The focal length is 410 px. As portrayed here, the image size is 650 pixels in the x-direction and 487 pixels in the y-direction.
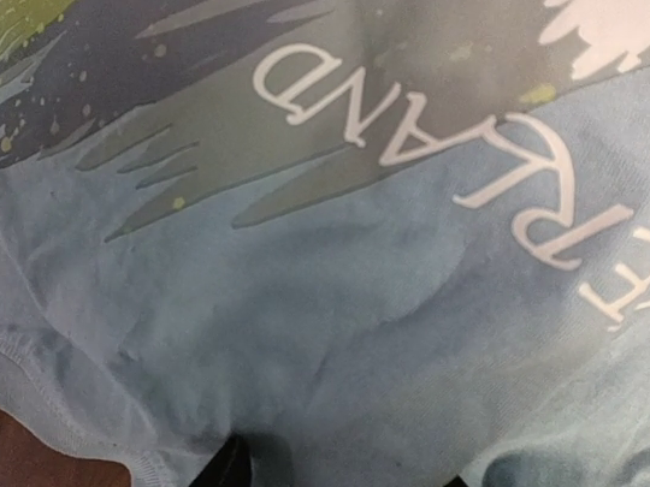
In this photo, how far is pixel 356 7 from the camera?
0.070 metres

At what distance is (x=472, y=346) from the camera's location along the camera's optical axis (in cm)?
6.0

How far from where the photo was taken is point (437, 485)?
0.221 feet

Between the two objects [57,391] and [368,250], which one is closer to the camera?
[368,250]

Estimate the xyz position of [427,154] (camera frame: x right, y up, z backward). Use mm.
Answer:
(17, 15, -64)

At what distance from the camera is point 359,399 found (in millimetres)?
69

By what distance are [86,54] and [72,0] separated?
0.063 feet

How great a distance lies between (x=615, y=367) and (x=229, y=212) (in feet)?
0.274

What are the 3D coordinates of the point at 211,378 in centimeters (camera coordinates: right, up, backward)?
(-2.6, -3.1, -8.6)

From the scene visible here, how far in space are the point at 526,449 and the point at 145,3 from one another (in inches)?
5.32

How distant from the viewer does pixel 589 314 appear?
0.053m

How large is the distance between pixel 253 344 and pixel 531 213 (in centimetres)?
5.9

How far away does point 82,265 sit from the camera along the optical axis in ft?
0.315

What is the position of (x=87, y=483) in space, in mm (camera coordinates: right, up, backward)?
(-130, -131, -168)

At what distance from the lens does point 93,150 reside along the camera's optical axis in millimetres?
94

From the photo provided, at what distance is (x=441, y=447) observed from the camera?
0.207ft

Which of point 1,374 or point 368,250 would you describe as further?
point 1,374

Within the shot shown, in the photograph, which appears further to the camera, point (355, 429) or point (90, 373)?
point (90, 373)

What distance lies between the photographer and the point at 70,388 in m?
0.097

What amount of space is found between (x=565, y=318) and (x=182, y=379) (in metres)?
0.082

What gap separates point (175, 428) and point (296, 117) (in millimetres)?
80
